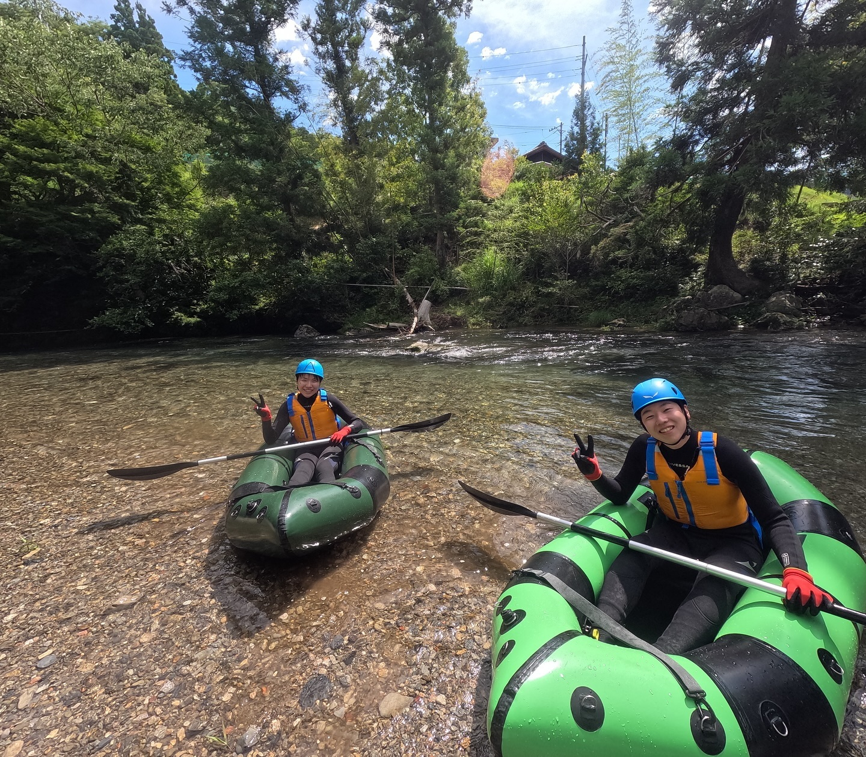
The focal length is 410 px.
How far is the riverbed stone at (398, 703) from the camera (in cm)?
207.2
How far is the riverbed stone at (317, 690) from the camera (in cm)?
215.4
